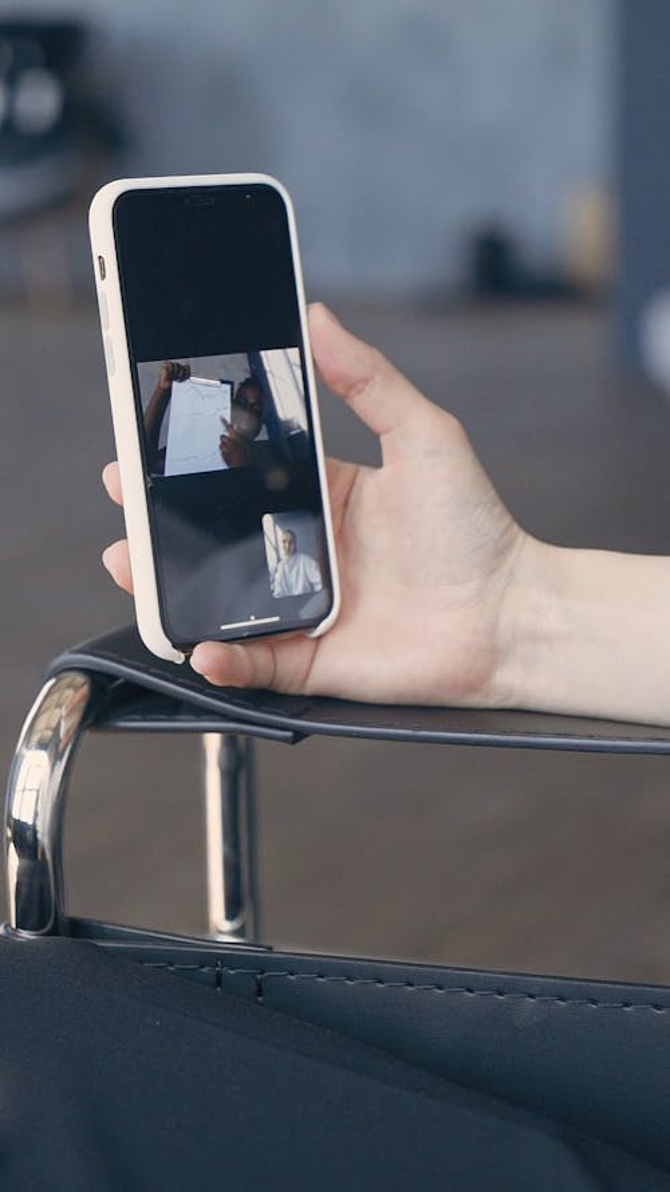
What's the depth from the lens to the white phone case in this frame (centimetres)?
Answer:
about 74.7 cm
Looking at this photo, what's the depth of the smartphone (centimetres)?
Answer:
about 76.5 cm
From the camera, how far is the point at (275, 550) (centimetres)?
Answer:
about 79.5 cm
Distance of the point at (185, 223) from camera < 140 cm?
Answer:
yes
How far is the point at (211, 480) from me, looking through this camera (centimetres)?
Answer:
about 77.0 cm
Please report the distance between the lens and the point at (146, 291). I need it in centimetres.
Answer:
about 75.2 cm
